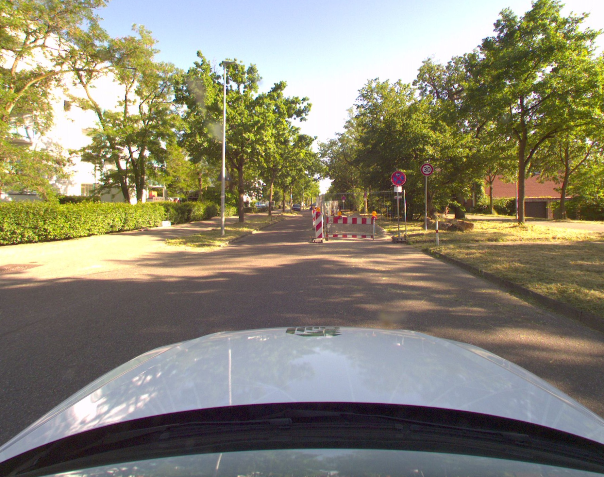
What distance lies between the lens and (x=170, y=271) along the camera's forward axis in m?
8.40

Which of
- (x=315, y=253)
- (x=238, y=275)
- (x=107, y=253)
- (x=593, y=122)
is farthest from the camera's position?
(x=593, y=122)

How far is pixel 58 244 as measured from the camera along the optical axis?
13.1 metres

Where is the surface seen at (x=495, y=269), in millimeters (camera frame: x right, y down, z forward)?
(4053, 623, 6966)

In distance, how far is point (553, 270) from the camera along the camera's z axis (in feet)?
21.4

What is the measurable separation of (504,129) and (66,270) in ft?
66.8

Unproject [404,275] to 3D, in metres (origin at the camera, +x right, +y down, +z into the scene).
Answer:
(2.20, 0.75, 7.17)

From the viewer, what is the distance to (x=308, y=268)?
7953mm

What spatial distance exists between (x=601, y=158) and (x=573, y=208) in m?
4.32

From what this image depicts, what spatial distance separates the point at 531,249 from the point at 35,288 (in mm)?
12188

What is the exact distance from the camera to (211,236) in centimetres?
1608

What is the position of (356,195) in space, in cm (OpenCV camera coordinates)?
(835, -658, 5021)

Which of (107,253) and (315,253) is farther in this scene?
(107,253)

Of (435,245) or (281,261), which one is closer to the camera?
(281,261)

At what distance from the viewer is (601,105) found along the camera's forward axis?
1455 centimetres

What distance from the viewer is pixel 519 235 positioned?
42.8ft

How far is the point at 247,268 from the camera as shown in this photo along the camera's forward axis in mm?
8339

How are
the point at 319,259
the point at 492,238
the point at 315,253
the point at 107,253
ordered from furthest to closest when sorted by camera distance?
the point at 492,238 > the point at 107,253 > the point at 315,253 > the point at 319,259

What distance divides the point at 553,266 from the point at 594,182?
76.9ft

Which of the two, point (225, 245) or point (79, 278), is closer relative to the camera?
point (79, 278)

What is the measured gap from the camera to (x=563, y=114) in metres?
13.2

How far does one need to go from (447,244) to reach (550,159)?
20.5 m

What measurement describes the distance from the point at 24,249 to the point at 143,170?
1432cm
